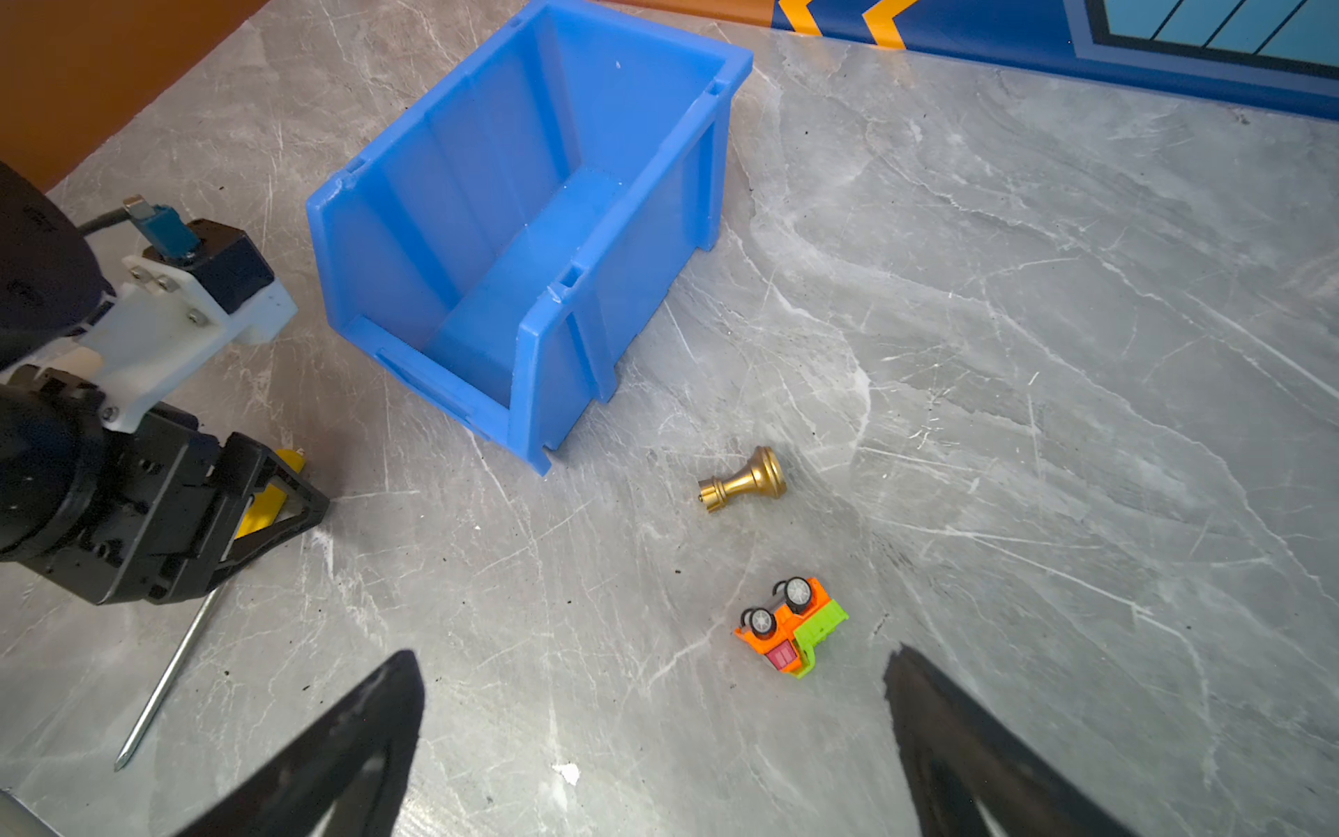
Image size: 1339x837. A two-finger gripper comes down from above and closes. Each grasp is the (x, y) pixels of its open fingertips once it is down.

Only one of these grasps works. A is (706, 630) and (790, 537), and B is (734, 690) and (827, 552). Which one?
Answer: B

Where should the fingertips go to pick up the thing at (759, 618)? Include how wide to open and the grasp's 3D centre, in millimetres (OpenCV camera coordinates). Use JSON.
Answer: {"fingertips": [[741, 580], [835, 667]], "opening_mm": 58, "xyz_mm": [68, 105, 241]}

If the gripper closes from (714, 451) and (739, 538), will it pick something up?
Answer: Yes

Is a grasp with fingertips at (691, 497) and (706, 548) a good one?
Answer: No

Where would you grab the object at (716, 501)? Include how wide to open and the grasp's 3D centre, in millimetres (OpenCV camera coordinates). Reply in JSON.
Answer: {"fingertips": [[732, 447], [746, 526]], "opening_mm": 44, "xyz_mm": [48, 44, 272]}

